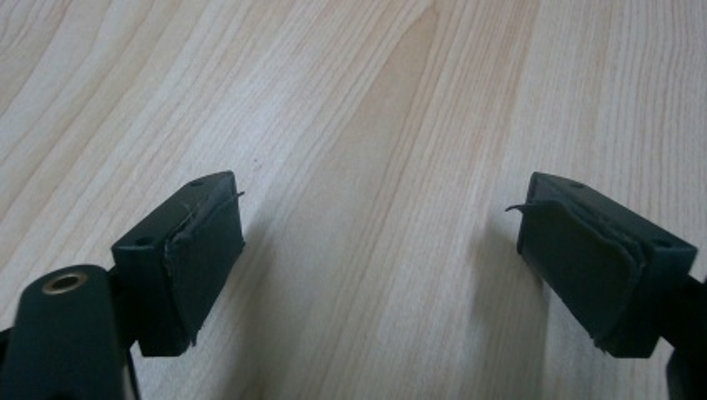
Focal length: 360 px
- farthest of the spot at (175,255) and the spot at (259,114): The spot at (259,114)
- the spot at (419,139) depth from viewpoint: 117mm
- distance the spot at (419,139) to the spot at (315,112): 35mm
